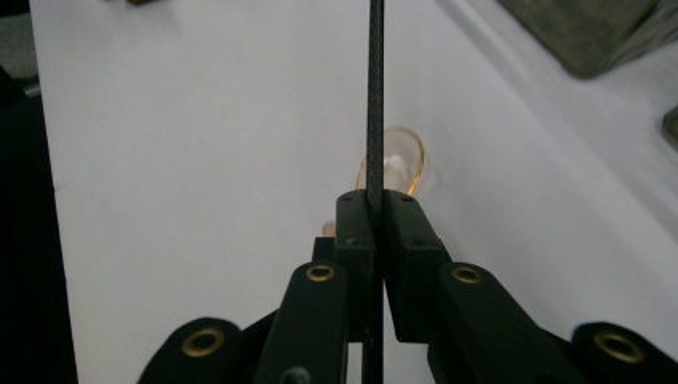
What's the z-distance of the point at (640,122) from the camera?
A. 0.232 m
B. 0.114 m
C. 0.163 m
C.

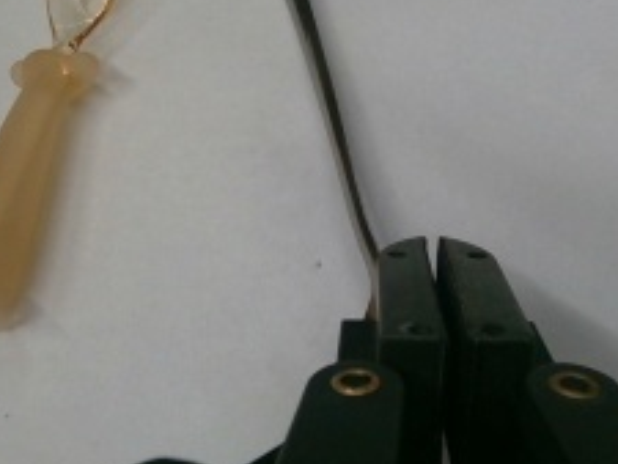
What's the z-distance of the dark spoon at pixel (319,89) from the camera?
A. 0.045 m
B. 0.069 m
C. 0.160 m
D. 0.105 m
C.

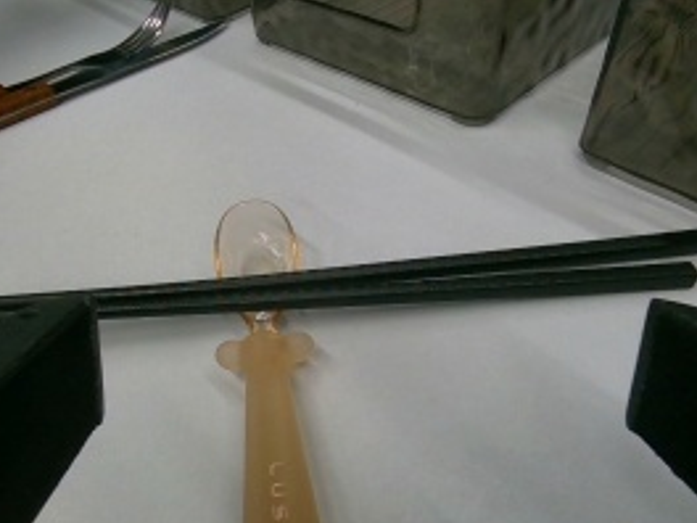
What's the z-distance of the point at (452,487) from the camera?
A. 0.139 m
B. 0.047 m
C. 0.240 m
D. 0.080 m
A.

